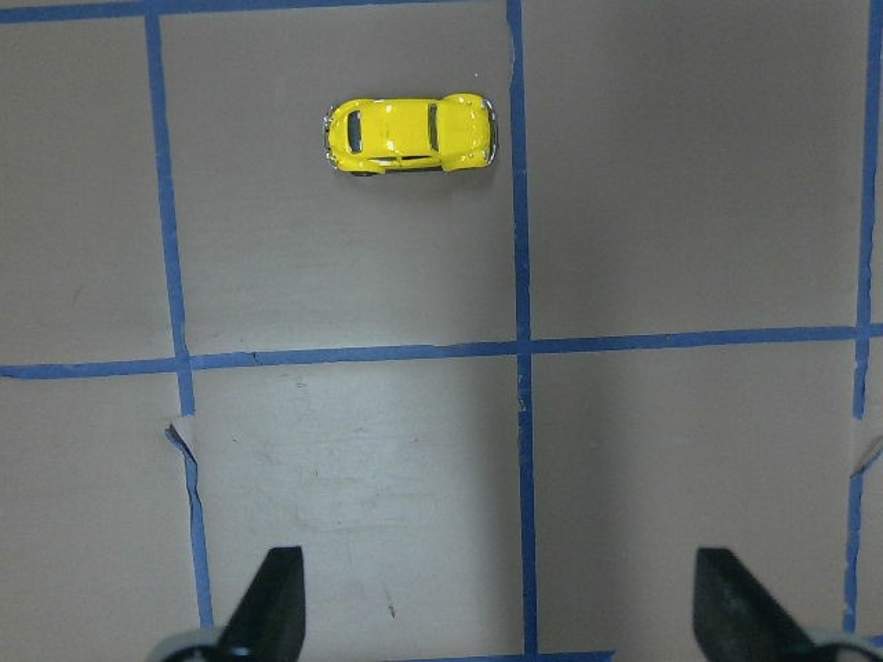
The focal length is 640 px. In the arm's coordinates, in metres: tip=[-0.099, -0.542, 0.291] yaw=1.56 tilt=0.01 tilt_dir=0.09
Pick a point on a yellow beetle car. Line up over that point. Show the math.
Yellow beetle car: at (375, 137)
Spot straight below the gripper: (462, 365)
Gap right in the picture ≈ -0.057 m
Gap up in the picture ≈ 0.153 m
Picture right, in the arm's axes = (cos(yaw), sin(yaw)) = (cos(1.56), sin(1.56)) = (0.011, 1.000)
Picture up, in the arm's axes = (-sin(yaw), cos(yaw)) = (-1.000, 0.011)
Move = gap right · picture right + gap up · picture up = -0.057 · (0.011, 1.000) + 0.153 · (-1.000, 0.011) = (-0.154, -0.055) m
New position = tip + move = (-0.099, -0.542) + (-0.154, -0.055) = (-0.253, -0.597) m
Length of the move = √((-0.154)² + (-0.055)²) = 0.164 m
Lined up already (within 0.02 m)? 0.164 ≥ 0.02, so no
